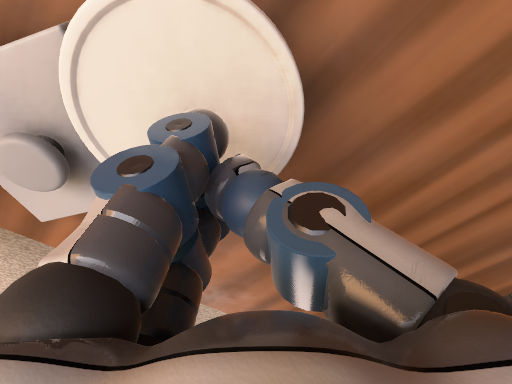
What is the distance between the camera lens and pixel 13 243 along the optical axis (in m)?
0.425

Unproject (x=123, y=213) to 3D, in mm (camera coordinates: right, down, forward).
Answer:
(-28, 5, 60)

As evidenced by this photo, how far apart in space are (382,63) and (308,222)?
14.3cm

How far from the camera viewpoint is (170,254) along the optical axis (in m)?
0.067

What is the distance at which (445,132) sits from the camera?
19.5 cm

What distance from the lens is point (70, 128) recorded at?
0.173m

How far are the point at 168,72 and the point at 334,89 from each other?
0.338ft

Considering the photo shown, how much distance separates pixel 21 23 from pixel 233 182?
0.538ft

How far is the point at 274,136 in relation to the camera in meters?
0.144

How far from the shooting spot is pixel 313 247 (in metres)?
0.064

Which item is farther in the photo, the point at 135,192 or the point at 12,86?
the point at 12,86

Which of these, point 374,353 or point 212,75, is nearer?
point 374,353

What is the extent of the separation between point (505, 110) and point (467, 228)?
11.8cm

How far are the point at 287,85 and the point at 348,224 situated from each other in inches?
3.24

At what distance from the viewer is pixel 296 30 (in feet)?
0.509

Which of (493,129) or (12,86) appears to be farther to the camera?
(493,129)

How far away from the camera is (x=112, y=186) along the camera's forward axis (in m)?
0.068

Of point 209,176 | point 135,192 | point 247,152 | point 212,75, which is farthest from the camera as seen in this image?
point 247,152

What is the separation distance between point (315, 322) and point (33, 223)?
0.997 feet

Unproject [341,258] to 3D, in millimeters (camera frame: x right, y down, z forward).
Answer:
(19, 14, 61)

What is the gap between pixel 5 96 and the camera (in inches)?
6.30

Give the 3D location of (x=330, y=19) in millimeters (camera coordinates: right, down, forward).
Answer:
(40, -93, 152)

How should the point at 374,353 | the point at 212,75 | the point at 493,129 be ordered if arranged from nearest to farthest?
the point at 374,353 < the point at 212,75 < the point at 493,129
